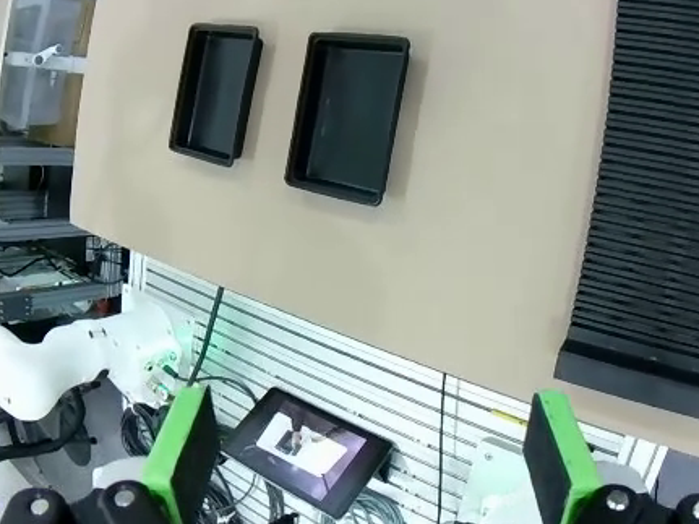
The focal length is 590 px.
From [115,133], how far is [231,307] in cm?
37.2

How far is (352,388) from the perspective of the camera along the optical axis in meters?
0.89

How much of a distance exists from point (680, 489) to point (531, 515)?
94.1 cm

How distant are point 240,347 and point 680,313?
744mm

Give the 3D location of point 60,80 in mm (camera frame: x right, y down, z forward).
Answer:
(-1114, -687, 1968)

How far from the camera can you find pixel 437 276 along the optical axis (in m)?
0.64

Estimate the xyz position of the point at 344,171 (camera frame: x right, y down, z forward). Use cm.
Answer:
(-0.6, -10.9, 69.3)

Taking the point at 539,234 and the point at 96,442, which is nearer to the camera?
the point at 539,234

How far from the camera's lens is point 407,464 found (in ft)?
2.77

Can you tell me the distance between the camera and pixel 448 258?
2.064 feet

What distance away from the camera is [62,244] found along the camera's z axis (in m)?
2.35

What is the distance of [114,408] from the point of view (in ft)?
8.70

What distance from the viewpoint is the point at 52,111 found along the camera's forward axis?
1.99 metres

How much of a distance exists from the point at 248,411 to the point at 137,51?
666 mm

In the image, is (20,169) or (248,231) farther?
(20,169)

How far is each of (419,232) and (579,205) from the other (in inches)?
7.24

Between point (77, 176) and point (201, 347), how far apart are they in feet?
1.37

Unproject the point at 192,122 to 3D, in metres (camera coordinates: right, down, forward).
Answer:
(-0.237, -0.207, 0.832)

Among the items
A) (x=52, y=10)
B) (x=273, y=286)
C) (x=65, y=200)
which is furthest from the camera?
(x=65, y=200)

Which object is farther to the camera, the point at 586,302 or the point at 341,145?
the point at 341,145

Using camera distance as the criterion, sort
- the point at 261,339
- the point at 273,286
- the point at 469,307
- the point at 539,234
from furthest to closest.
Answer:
the point at 261,339 > the point at 273,286 > the point at 469,307 > the point at 539,234

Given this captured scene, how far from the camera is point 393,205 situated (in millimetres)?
660

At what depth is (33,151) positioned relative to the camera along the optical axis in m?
1.82
